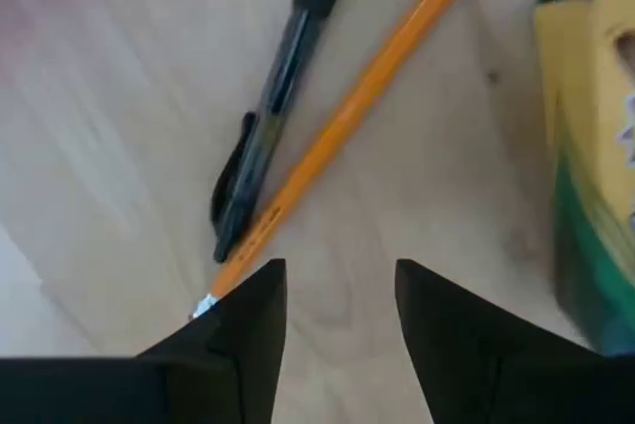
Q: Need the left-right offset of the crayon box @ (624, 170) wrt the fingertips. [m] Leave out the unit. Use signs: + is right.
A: 0.066
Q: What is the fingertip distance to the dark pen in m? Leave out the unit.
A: 0.060
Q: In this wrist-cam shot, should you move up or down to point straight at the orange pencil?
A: up
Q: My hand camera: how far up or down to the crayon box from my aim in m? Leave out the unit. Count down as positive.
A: -0.033
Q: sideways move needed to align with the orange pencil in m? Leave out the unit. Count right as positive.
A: -0.003
